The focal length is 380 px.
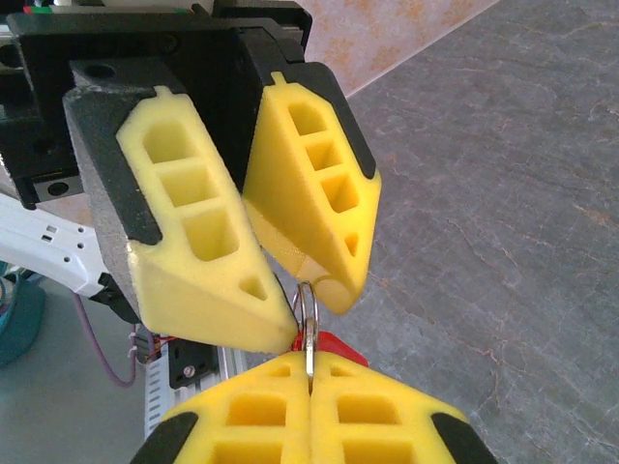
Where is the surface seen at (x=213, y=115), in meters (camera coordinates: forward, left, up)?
(0.125, 0.033, 0.038)

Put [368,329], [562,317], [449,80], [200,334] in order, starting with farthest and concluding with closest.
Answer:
1. [449,80]
2. [368,329]
3. [562,317]
4. [200,334]

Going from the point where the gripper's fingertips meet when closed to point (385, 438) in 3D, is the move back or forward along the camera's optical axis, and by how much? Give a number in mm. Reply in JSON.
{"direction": "back", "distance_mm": 34}

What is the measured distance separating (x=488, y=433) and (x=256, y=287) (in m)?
0.306

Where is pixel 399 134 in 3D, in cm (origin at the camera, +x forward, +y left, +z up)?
(52.2, -11.9, 13.0)

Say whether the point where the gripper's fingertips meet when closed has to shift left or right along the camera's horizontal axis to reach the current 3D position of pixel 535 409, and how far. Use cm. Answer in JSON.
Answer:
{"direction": "right", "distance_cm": 17.4}

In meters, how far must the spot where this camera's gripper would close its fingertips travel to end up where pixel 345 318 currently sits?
0.327

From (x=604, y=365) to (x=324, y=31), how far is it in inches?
22.71

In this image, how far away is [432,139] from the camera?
489 mm

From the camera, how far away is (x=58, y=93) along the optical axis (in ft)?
0.303

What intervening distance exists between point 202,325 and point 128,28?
2.90 inches

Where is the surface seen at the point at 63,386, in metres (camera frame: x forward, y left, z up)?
(0.571, 0.381, -0.240)

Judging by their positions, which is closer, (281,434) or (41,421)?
(281,434)

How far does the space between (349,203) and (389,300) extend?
12.33 inches

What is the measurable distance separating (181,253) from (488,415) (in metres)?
0.323

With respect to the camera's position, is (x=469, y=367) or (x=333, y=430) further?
(x=469, y=367)

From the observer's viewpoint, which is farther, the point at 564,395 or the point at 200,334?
the point at 564,395

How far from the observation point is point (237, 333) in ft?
0.276

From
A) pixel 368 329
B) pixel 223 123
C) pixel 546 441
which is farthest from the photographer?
pixel 368 329

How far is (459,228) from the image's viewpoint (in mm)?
406

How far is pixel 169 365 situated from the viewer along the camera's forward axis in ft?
1.571

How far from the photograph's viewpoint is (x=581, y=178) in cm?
37.3

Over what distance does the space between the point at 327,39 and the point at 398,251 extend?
1.319 feet

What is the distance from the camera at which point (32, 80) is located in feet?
0.285

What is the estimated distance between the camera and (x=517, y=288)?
0.347 meters

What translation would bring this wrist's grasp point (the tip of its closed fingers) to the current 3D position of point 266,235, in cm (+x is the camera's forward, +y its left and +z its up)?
(3.5, 1.6, 3.3)

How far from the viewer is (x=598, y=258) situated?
0.330m
